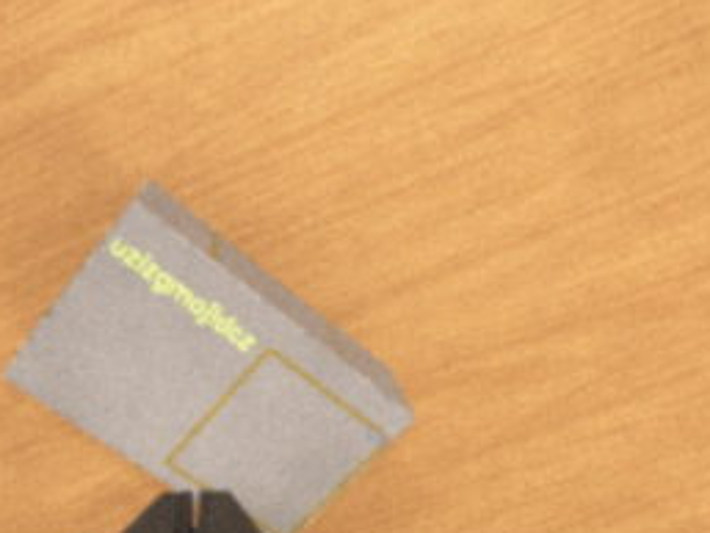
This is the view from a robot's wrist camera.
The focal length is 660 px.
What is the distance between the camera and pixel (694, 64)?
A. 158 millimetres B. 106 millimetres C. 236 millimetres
C. 236 millimetres

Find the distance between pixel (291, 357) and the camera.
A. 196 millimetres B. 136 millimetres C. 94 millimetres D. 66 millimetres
A. 196 millimetres

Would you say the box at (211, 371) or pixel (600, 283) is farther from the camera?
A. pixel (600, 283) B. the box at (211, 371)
A. pixel (600, 283)

